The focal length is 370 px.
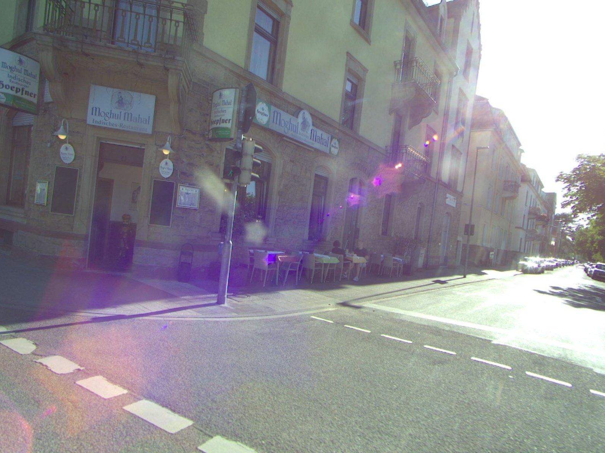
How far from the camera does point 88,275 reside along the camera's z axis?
775cm

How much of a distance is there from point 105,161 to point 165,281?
289cm

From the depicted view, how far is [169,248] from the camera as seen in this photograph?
8.19 meters

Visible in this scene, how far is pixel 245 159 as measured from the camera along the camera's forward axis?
7.11 metres

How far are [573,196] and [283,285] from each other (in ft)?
94.8

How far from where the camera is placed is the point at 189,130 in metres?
8.38

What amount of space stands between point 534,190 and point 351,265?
186ft

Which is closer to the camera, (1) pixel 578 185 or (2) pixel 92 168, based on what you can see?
(2) pixel 92 168

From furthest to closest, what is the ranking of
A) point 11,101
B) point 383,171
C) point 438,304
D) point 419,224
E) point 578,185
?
point 578,185, point 419,224, point 383,171, point 438,304, point 11,101

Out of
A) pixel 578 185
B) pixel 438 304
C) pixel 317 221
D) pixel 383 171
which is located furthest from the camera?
pixel 578 185

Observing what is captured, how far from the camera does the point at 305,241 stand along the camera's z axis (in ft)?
39.9

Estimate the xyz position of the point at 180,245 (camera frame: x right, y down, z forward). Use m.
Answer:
(-2.76, 0.42, 8.39)

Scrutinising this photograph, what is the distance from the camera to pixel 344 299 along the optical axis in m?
9.40

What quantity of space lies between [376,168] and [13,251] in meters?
12.5

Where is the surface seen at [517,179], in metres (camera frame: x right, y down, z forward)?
(26.22, -5.44, 45.88)

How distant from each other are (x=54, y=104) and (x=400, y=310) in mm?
8557

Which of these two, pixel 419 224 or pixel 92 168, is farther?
pixel 419 224

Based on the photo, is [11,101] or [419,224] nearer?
[11,101]

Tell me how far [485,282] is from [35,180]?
20051 millimetres

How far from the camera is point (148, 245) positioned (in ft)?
26.6

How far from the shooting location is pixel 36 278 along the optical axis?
6.99 meters

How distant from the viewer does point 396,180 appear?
15.8 m

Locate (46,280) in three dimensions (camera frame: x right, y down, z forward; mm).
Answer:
(-4785, 982, 6919)
